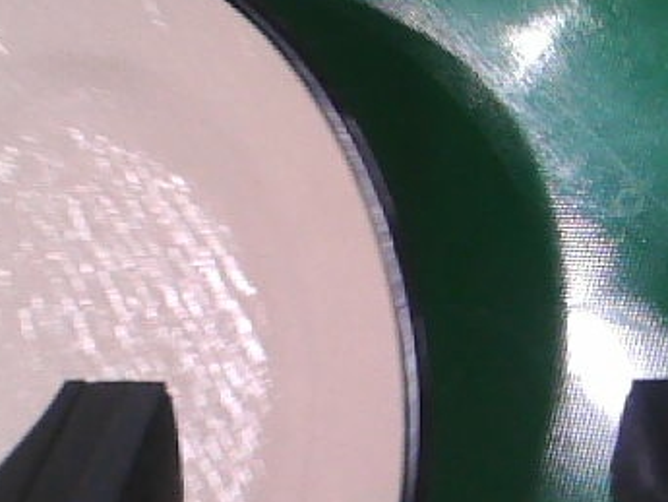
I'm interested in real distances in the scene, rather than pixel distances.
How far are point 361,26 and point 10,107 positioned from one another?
100mm

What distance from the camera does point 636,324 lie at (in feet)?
0.69

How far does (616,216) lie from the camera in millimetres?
209

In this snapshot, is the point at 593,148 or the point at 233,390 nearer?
the point at 593,148

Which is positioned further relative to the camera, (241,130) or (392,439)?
(241,130)

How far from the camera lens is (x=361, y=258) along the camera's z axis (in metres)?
0.19

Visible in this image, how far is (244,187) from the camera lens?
0.739 feet

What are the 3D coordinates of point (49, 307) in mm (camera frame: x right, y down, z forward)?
(-78, 15, 272)

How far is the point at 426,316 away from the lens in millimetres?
233

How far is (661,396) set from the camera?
10.3 centimetres

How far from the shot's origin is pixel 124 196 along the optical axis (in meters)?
0.26

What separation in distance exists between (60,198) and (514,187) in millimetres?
125

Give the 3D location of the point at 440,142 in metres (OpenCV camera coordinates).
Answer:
(0.026, -0.026, 0.228)

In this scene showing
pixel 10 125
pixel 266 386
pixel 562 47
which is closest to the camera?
pixel 562 47

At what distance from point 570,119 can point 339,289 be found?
0.216 ft

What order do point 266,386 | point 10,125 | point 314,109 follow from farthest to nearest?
point 10,125 > point 266,386 > point 314,109

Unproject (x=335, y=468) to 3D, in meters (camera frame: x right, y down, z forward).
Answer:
(0.001, 0.047, 0.209)

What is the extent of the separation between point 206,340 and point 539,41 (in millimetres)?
110

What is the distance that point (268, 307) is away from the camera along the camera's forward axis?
23.2 cm

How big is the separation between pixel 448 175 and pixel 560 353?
49mm

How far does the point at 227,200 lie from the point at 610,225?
0.298 ft

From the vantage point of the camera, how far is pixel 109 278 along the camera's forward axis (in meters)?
0.26

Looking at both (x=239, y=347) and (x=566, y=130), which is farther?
(x=239, y=347)
